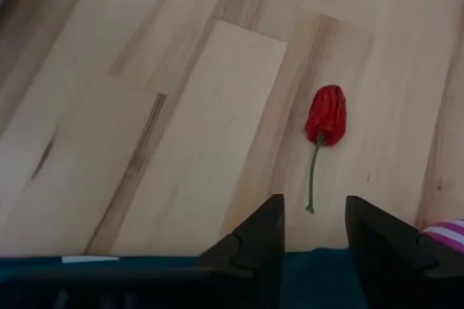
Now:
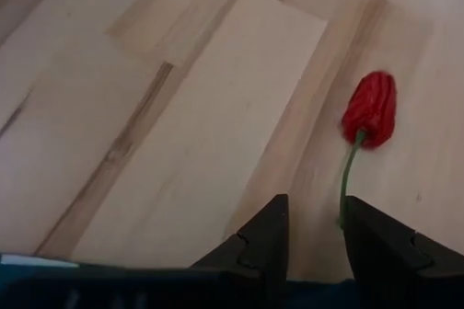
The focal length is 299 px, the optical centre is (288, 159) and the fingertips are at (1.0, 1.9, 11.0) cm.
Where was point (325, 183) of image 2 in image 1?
[297, 177]
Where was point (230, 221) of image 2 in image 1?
[227, 211]
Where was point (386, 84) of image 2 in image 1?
[335, 96]
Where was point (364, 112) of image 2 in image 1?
[320, 120]
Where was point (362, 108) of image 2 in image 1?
[319, 117]
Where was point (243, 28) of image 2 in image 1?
[219, 57]
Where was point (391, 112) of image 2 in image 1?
[342, 118]
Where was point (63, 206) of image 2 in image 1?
[99, 216]
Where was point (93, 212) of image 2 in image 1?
[122, 218]
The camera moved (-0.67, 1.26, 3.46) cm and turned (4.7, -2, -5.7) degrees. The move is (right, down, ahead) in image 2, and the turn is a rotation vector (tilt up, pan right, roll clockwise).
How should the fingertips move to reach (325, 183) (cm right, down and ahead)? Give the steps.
In image 1: (297, 177)
Lens distortion: small
Corrected for the turn = (297, 177) rotated by (-4.7, 2, 5.7) degrees = (304, 203)
Shift in x = 304 − 325 = -21 px
Pixels from centre = 304 − 288 = 16 px
Depth = (focal length × move right − pixels from centre × move ahead) / shift = (299 × (-0.67) − 16 × 3.46) / (-21) = (-200.33 − 55.36) / (-21) = -255.69 / (-21) = 12.2 cm
Right of the camera = (x − centre x) × depth / focal length = (325 − 288) × 12.2 / 299 = 1.5 cm
Down from the camera = (y − centre y) × depth / focal length = (183 − 159) × 12.2 / 299 = 1.0 cm
Offset = (right, down, depth) − fingertips = (1.5, 1.0, 12.2) − (1.0, 1.9, 11.0) = (0.5, -0.9, 1.2) cm
Is that point where the fingertips would close? maybe
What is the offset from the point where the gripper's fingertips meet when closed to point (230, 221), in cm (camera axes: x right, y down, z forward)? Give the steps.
In image 1: (227, 211)
Lens distortion: small
Corrected for the turn = (227, 211) rotated by (-4.7, 2, 5.7) degrees = (231, 230)
Shift in y = 230 − 221 = 9 px, too small to triangulate
Estimated depth ≈ 11.0 cm
Right of the camera = (x − centre x) × depth / focal length = (230 − 288) × 11.0 / 299 = -2.1 cm
Down from the camera = (y − centre y) × depth / focal length = (221 − 159) × 11.0 / 299 = 2.3 cm
Offset = (right, down, depth) − fingertips = (-2.1, 2.3, 11.0) − (1.0, 1.9, 11.0) = (-3.1, 0.4, 0.0) cm
Is that point where the fingertips would close? maybe
